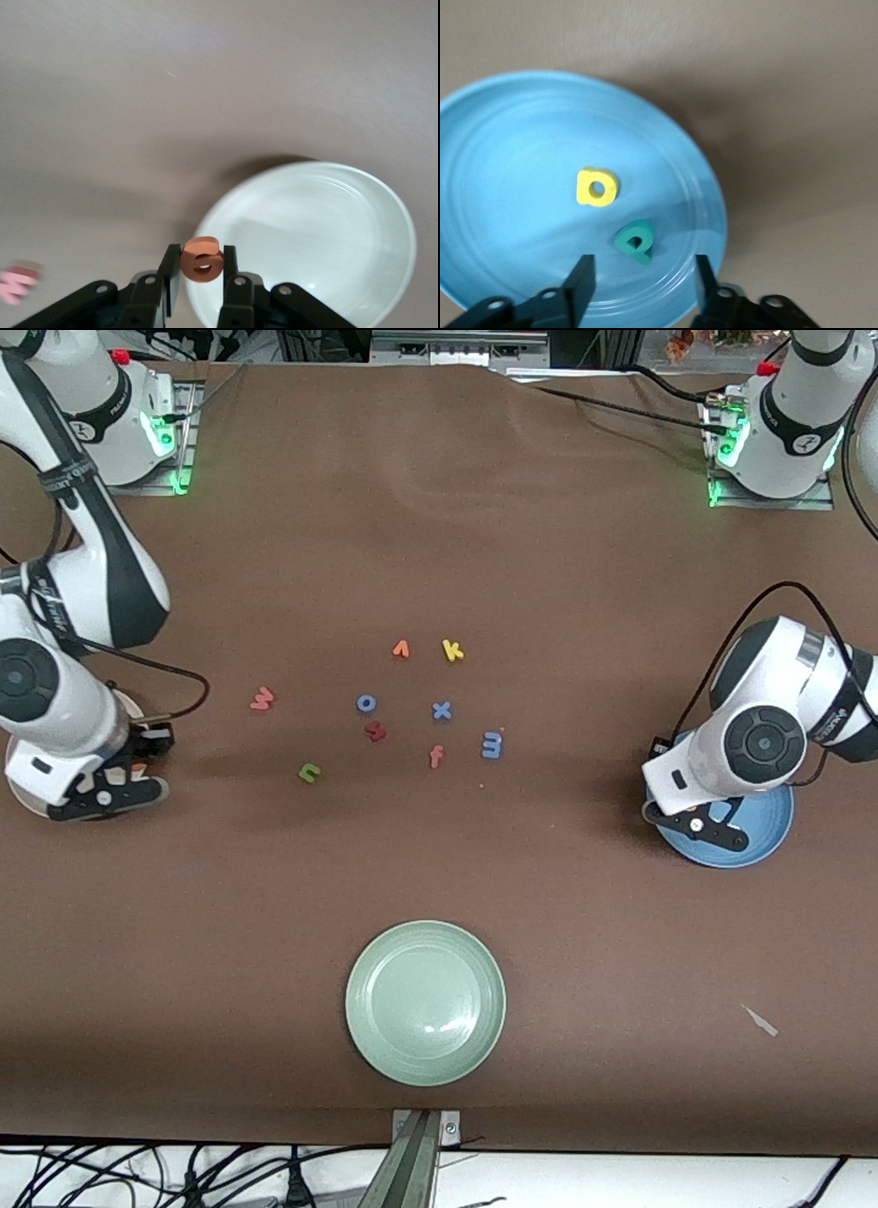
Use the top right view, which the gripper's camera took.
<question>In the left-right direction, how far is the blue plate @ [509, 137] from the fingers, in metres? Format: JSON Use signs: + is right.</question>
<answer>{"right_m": -0.080}</answer>
